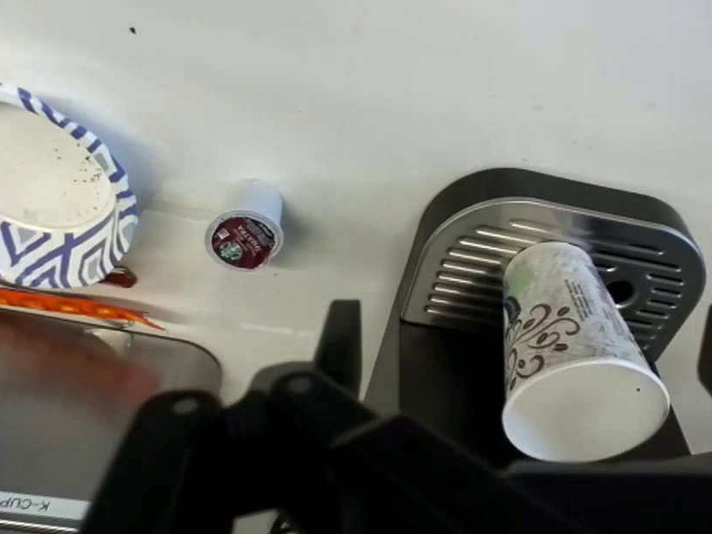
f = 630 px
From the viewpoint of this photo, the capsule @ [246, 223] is 0.409 m away.
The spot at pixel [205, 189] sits 0.431 m from the camera.
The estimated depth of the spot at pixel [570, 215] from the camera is 0.387 m.
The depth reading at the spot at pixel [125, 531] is 0.084 m.
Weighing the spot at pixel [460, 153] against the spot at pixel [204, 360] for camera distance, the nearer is the spot at pixel [460, 153].
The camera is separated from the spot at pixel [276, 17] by 0.355 m.
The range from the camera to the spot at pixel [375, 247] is 0.455 m.
